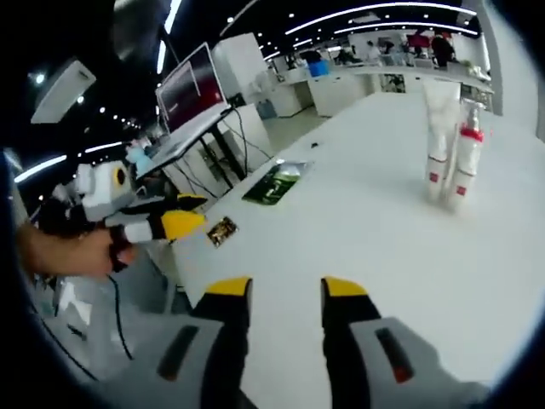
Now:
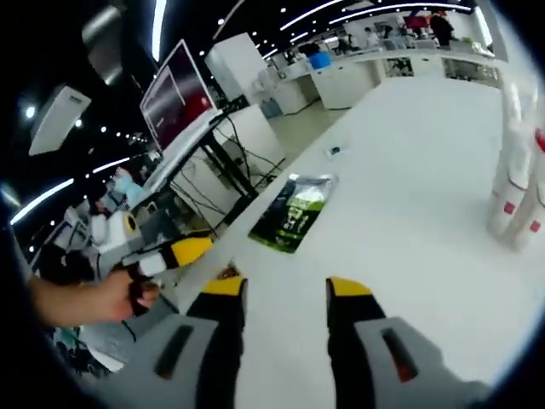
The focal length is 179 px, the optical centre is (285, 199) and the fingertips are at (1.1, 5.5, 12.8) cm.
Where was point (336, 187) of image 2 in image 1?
[313, 169]
